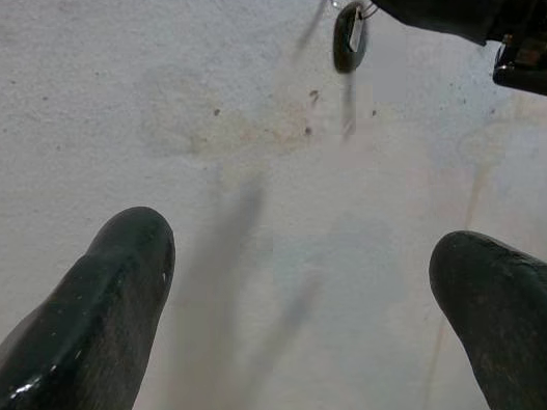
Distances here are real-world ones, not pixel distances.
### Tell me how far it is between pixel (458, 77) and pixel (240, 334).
Roughly 273 millimeters

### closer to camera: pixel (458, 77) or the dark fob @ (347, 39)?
The dark fob @ (347, 39)

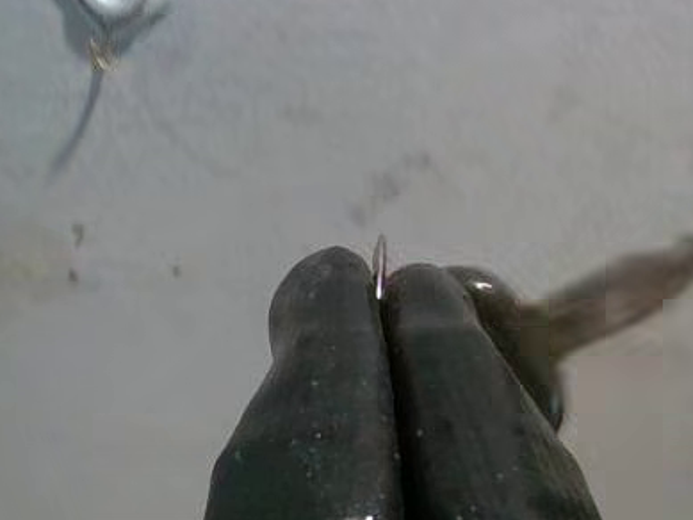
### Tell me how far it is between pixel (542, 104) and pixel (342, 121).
Roughly 92 millimeters

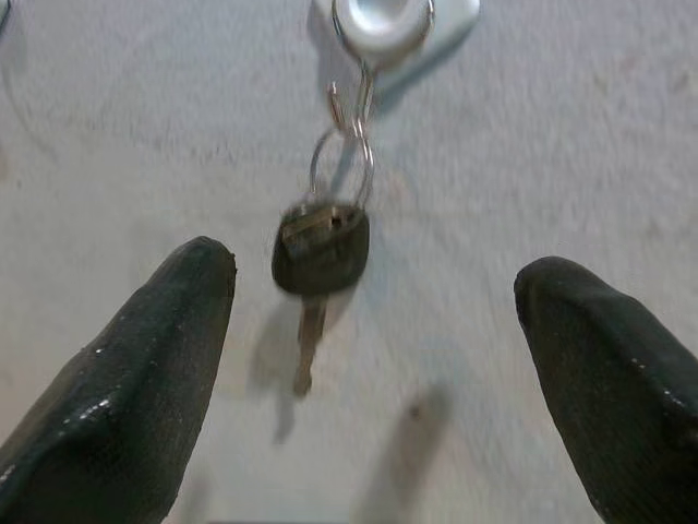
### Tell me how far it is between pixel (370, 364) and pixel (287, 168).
Roughly 77 millimeters

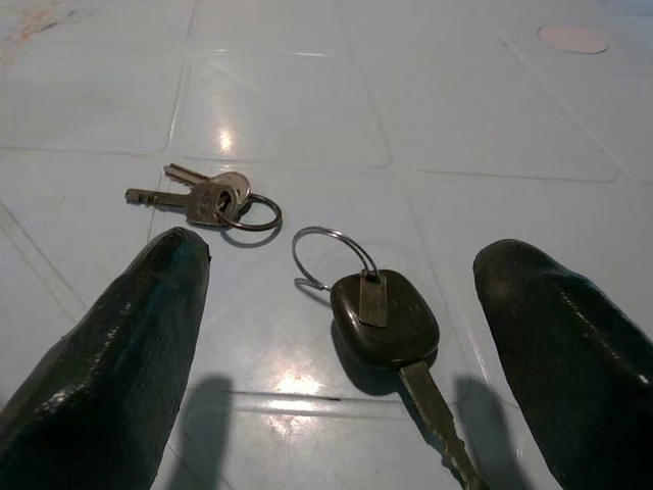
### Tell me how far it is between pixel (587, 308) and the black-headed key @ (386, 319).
Roughly 71 millimeters

